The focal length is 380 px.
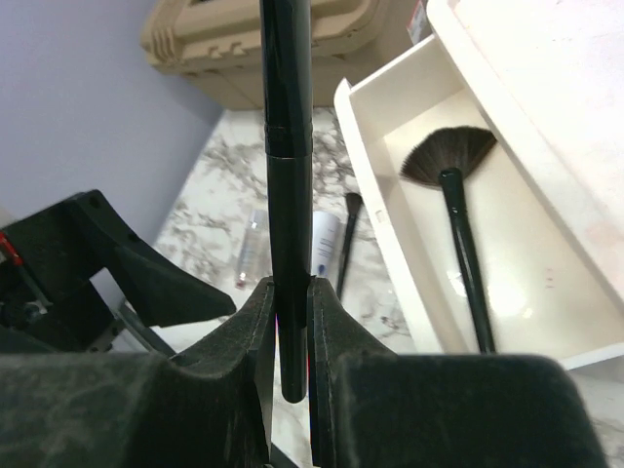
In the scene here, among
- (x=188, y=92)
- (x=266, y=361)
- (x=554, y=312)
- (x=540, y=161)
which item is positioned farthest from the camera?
(x=188, y=92)

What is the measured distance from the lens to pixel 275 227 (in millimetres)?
127

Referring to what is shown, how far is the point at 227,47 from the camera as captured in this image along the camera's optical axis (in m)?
0.522

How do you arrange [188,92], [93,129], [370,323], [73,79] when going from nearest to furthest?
[370,323] → [73,79] → [93,129] → [188,92]

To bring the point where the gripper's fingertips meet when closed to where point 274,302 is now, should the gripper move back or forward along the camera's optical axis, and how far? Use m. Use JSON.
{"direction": "back", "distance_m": 0.030}

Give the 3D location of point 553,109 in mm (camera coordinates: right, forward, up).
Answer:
(130, 206, 69)

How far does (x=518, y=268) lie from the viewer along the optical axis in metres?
0.261

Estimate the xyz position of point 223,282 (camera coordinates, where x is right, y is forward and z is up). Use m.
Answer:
(-0.153, 0.642, -0.076)

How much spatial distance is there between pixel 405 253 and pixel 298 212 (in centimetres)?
13.8

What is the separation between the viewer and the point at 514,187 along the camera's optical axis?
27.8 centimetres

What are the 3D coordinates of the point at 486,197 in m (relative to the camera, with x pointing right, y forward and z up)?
(0.129, 0.288, 0.030)

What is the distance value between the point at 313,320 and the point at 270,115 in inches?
2.32

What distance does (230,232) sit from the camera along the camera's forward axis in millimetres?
673

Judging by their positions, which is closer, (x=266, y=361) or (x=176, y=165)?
(x=266, y=361)

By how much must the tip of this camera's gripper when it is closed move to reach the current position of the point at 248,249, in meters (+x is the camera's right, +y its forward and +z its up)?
(-0.096, 0.433, 0.001)

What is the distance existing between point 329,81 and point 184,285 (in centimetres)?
41.6

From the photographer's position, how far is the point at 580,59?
0.678 feet

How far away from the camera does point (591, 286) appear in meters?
0.235

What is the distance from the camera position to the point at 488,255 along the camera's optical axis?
0.898 ft

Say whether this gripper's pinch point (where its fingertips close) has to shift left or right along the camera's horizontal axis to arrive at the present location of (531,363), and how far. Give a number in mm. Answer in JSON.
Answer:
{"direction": "right", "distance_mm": 25}

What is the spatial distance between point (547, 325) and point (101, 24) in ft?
2.544

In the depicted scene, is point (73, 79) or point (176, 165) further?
point (176, 165)

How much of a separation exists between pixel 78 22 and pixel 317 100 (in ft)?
1.355

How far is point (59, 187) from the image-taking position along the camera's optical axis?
669 mm

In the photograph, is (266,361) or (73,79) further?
(73,79)

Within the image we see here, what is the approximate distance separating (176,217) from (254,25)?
1.389 feet

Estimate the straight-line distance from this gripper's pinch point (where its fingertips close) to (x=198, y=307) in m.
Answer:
0.120
